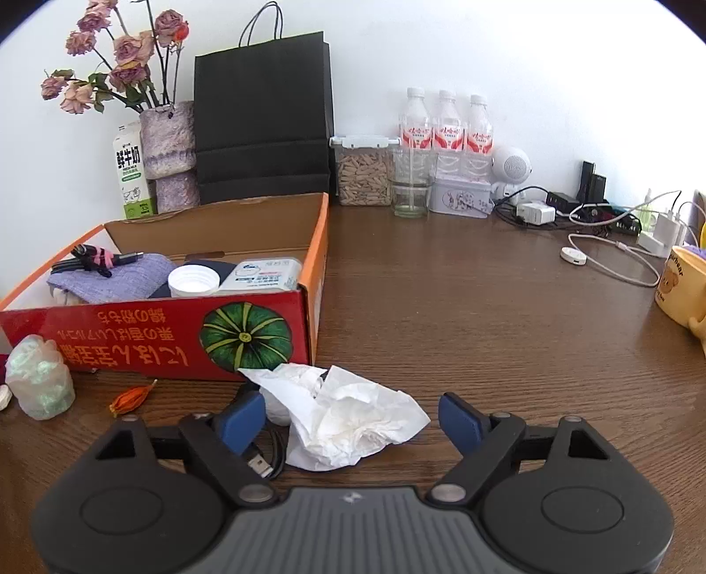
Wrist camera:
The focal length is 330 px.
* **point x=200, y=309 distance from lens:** 0.175 m.
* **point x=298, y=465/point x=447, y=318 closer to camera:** Point x=298, y=465.
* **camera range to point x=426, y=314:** 0.282 m.
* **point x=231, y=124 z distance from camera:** 0.483 m.
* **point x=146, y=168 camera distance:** 0.516 m.
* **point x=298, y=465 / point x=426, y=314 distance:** 0.174 m.
